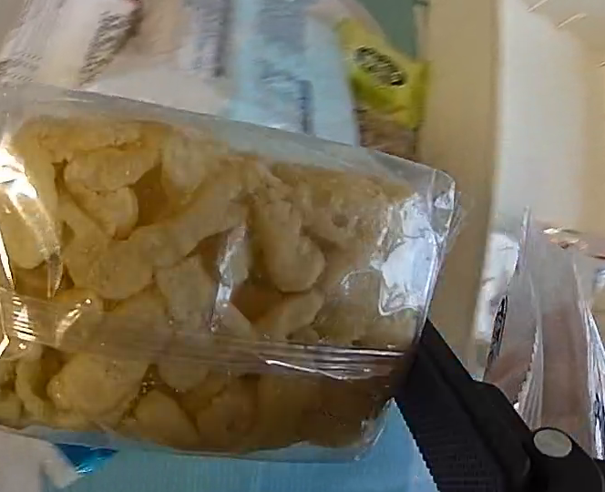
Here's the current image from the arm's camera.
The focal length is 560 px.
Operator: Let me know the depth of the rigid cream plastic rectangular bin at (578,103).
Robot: around 0.455 m
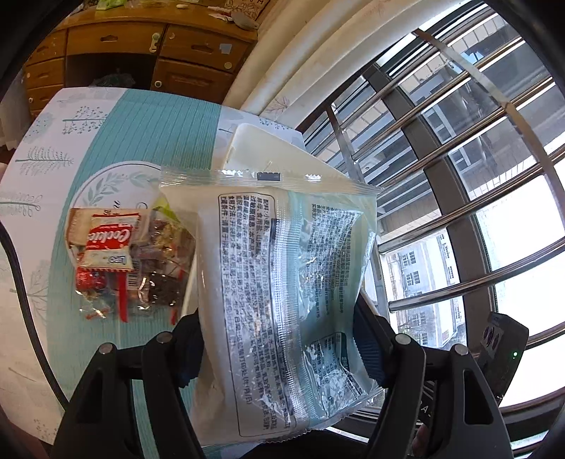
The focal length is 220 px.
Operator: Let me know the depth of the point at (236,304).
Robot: around 0.074 m
